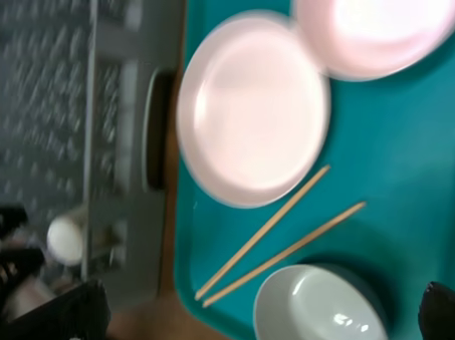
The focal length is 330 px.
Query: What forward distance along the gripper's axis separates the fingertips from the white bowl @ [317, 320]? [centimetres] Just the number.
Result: 15.5
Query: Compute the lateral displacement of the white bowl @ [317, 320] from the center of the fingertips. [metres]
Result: 0.052 right
